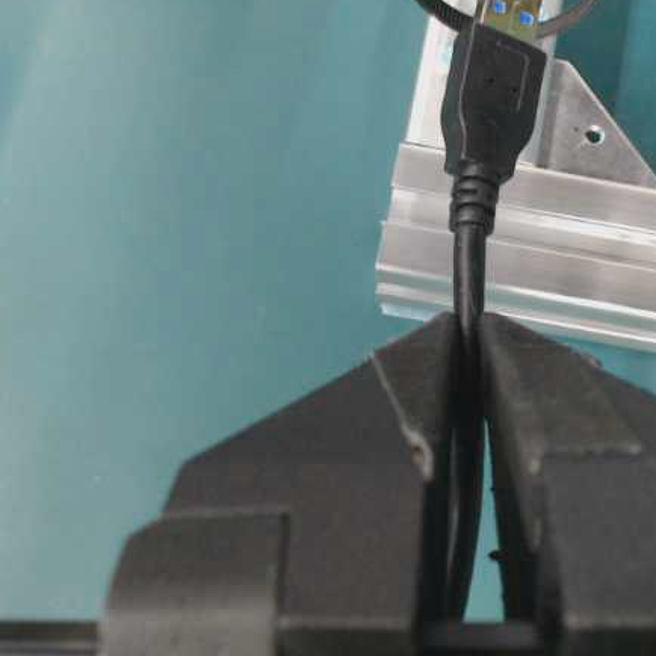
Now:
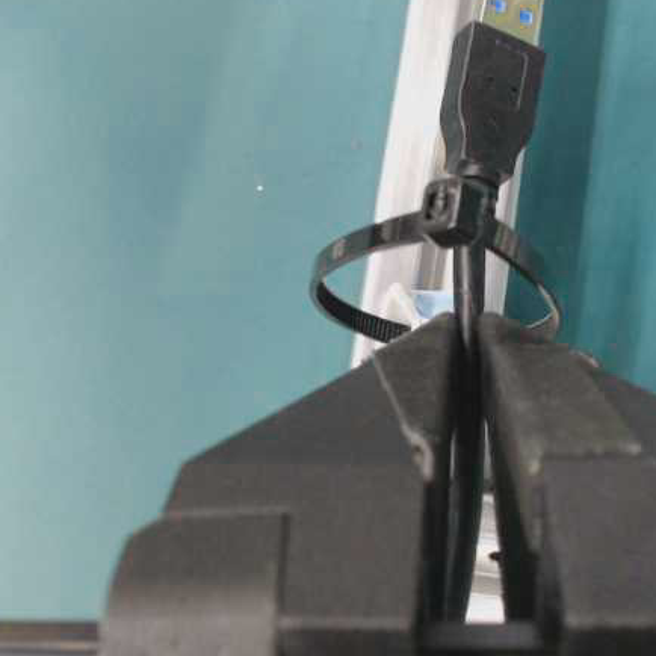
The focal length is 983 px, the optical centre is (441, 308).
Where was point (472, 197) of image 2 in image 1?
moved
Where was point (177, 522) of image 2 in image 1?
on the gripper
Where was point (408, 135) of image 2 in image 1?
out of view
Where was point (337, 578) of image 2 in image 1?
on the gripper
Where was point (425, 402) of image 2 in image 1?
on the gripper
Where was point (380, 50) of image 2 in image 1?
out of view
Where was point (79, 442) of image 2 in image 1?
[176, 149]
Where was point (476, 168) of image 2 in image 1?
moved
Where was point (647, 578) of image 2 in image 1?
on the gripper
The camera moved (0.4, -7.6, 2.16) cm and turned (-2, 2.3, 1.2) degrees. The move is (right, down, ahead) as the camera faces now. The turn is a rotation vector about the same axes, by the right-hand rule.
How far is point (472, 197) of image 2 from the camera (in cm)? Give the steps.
Same point in image 1: it moved, so can't triangulate
Depth: about 12.8 cm
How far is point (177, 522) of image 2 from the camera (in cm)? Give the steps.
Same point in image 1: it moves with the camera, so can't triangulate
Depth: about 8.3 cm
